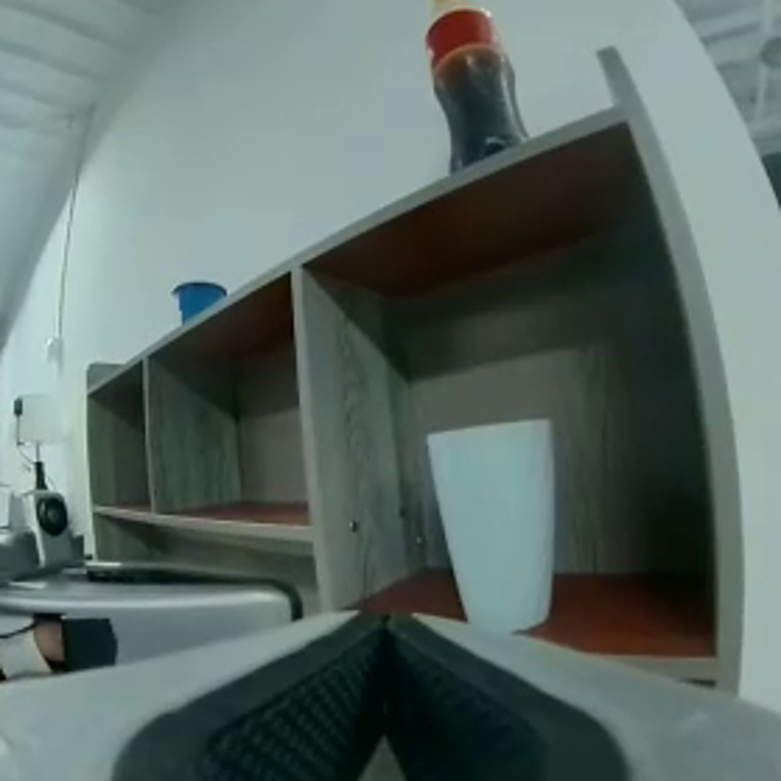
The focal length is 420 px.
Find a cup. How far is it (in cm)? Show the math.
Position in the image: (491, 471)
Endpoints: (447, 533), (553, 523)
Size in pixels = √((553 − 447)² + (533 − 523)²) = 106 px
True size ≈ 6.3 cm
Distance = focal length × true size / size in pixels = 420 × 6.3 / 106 = 25.0 cm
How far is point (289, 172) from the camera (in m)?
0.55
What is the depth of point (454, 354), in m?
0.38
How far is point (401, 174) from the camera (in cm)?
43.1
